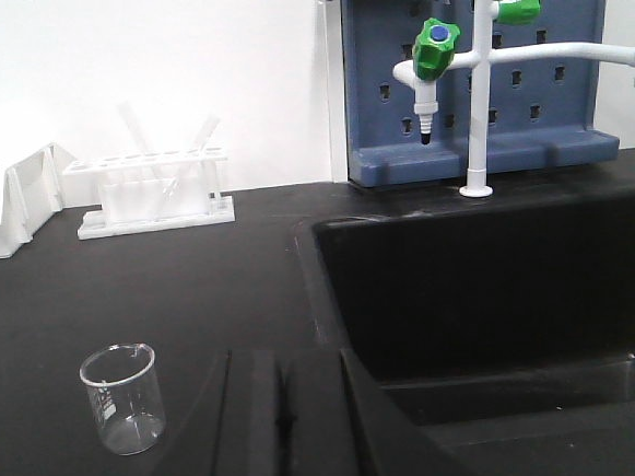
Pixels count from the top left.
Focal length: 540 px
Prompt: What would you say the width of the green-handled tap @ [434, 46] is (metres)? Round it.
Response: roughly 0.04 m

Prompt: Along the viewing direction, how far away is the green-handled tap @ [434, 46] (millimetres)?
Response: roughly 519 mm

